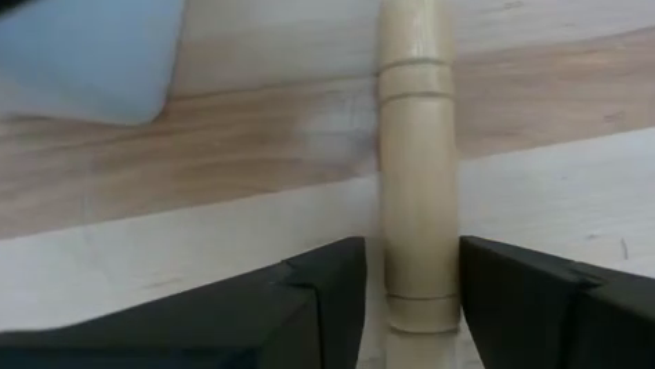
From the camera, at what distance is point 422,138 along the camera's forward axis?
9.7 centimetres

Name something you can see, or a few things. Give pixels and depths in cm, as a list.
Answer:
- handle [418,136]: 9.7 cm

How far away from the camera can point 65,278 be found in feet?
0.360

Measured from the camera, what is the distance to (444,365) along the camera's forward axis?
95 millimetres

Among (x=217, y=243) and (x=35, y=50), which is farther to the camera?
(x=217, y=243)

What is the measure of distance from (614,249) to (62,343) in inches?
4.40

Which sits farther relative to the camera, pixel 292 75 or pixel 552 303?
pixel 292 75

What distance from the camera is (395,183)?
0.099 meters

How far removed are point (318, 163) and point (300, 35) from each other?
0.033m

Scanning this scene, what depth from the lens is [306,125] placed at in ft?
0.360

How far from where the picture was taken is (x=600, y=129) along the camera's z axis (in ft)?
0.346

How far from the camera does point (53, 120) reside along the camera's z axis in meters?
0.113

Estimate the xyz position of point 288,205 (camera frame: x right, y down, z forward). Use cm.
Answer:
(-0.9, 0.5, 10.8)

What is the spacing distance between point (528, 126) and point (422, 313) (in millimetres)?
53

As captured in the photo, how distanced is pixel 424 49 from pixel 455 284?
2.07 inches

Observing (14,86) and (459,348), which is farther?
(459,348)

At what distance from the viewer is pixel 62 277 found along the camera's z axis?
0.110 m

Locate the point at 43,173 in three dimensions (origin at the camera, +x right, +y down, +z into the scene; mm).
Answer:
(-67, -3, 112)
